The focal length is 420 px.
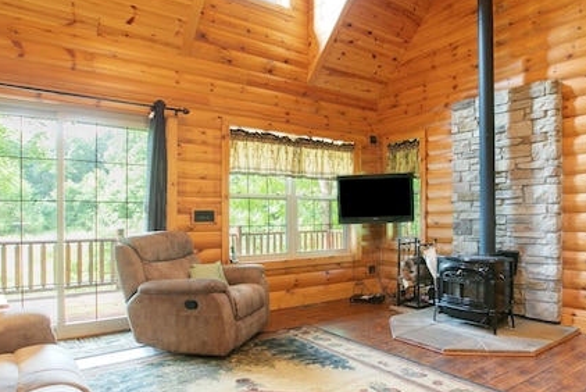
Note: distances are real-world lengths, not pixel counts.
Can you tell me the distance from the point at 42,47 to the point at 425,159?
4.14 meters

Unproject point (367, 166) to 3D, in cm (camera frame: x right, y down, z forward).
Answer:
(110, -43, 600)

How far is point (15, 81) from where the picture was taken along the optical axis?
4.00 m

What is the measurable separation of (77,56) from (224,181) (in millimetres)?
1751

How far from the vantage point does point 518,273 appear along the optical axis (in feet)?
13.0

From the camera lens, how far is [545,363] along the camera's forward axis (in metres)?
2.84

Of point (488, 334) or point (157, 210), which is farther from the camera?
point (157, 210)

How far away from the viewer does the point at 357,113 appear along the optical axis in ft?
19.6

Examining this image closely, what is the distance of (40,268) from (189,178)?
5.15ft

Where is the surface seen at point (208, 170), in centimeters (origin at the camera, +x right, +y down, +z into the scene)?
(-90, -27, 482)

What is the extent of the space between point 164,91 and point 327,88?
2.07 metres

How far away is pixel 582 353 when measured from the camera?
2983 millimetres

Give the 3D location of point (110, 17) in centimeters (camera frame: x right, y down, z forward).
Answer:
(-166, -164, 428)

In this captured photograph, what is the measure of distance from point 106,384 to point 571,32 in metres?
4.93

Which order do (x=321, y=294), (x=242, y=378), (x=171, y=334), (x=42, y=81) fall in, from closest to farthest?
(x=242, y=378) → (x=171, y=334) → (x=42, y=81) → (x=321, y=294)

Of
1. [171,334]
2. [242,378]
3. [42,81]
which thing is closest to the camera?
[242,378]

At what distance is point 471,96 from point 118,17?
12.3ft

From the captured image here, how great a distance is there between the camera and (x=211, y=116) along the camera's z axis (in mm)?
4888

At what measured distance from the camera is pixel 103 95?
4339 mm

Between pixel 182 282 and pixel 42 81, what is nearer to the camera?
pixel 182 282

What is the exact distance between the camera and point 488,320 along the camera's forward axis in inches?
142

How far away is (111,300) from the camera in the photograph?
4.42 m
